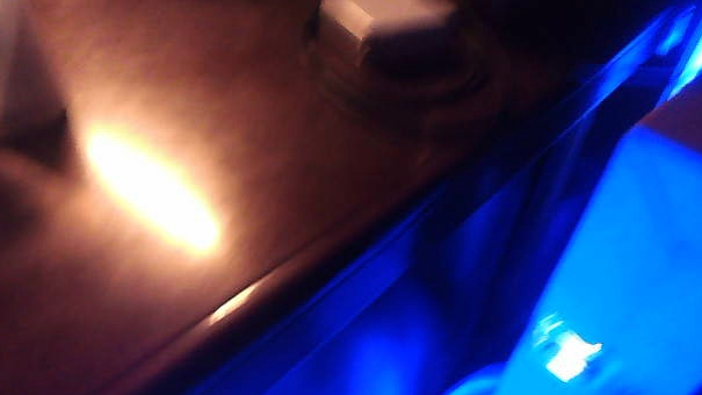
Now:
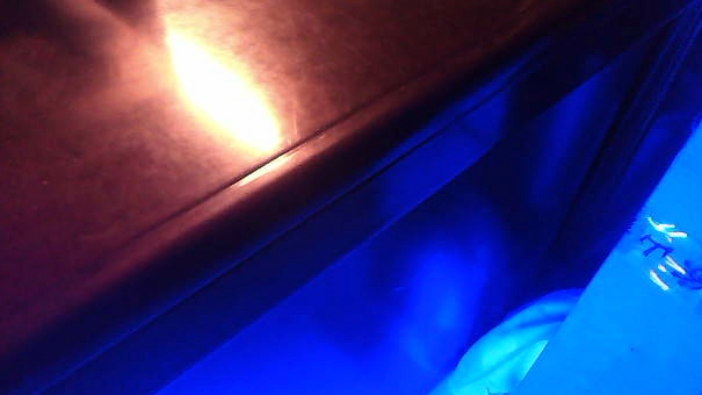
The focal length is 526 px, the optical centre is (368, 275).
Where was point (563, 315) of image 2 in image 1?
[498, 389]
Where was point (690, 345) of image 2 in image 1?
out of view
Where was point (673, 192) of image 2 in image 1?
[561, 294]
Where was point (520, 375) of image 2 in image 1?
out of view
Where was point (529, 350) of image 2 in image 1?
out of view
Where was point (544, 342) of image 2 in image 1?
out of view
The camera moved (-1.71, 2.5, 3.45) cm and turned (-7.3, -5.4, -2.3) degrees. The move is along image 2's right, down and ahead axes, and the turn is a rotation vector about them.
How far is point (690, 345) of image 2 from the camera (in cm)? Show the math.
Match in image 1: out of view, so can't triangulate
Depth by eye ≈ 38.8 cm
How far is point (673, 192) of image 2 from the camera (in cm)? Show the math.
Match in image 1: (561, 294)
Lens distortion: small
Corrected for the turn = (561, 294) rotated by (7.3, 5.4, 2.3) degrees = (620, 235)
Parallax in x = 620 - 673 = -53 px
Pixels from centre = 620 - 368 = 252 px
Depth = (focal length * move right - pixels from centre * move ahead) / parallax = (526 * (-1.71) - 252 * 3.45) / (-53) = (-899.46 - 869.4) / (-53) = -1768.86 / (-53) = 33.4 cm
